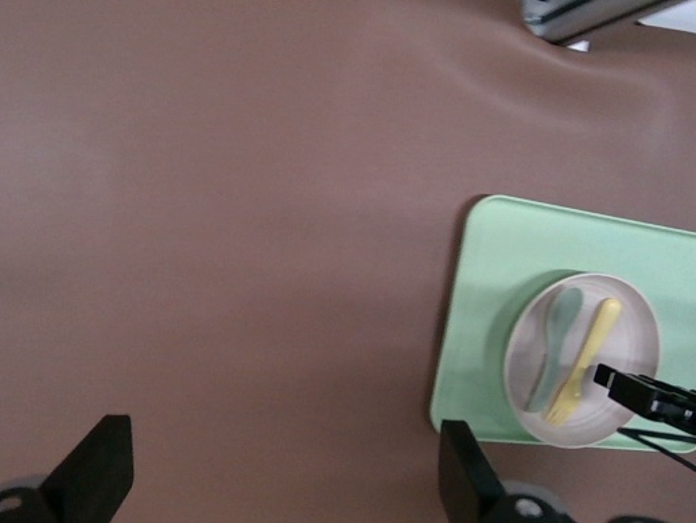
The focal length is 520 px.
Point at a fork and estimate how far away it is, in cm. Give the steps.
Location: (567, 399)
Edges: (554, 425), (616, 299)
Apparent span = sqrt((616 - 554)^2 + (425 - 299)^2) = 140 px
Actual span ≈ 15.3 cm
Depth = focal length * actual span / apparent span = 520 * 15.3 / 140 = 56.8 cm
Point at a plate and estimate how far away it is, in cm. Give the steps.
Location: (630, 347)
Edges: (536, 436), (623, 281)
Apparent span = sqrt((623 - 536)^2 + (436 - 281)^2) = 178 px
Actual span ≈ 19.4 cm
Depth = focal length * actual span / apparent span = 520 * 19.4 / 178 = 56.7 cm
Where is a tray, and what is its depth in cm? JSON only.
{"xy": [523, 244], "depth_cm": 56.2}
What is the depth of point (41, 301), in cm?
45.8
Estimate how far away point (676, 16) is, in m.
0.583
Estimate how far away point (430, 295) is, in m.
0.544
